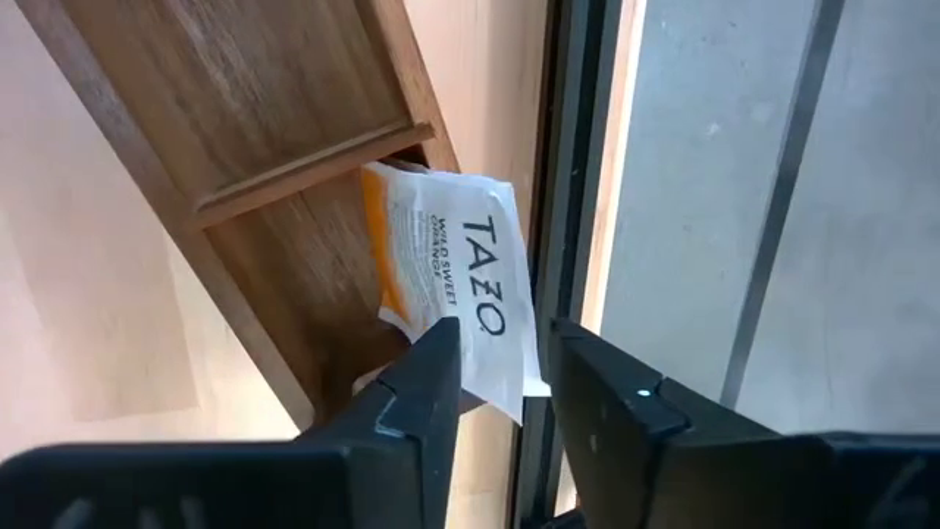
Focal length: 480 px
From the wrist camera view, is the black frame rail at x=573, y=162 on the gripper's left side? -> nope
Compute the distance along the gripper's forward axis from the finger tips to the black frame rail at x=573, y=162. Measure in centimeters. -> Roughly 9 cm.
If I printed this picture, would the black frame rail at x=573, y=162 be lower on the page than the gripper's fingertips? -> Nope.
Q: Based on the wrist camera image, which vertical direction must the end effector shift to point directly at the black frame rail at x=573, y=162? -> Up, in its own frame.
